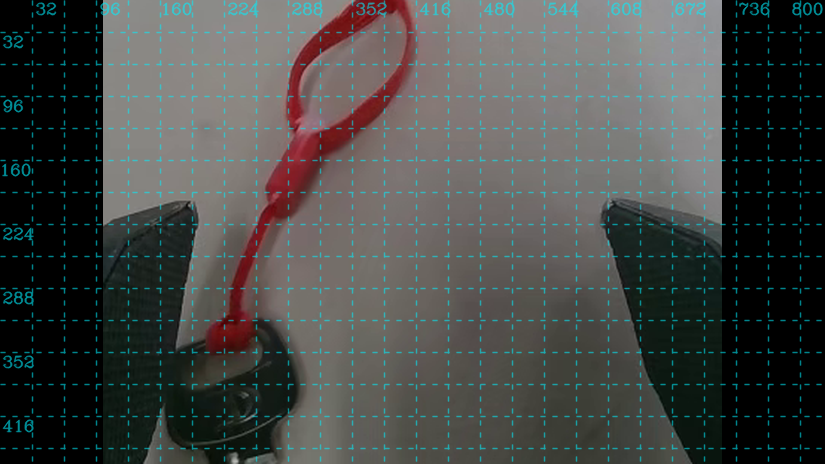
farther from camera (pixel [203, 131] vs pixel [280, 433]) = Pixel [203, 131]
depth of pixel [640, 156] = 118 mm
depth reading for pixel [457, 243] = 114 mm
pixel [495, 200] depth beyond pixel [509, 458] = 22 mm
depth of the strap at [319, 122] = 127 mm
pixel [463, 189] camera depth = 118 mm
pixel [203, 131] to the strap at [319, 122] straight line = 27 mm
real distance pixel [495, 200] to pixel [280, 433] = 58 mm
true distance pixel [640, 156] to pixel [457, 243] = 40 mm
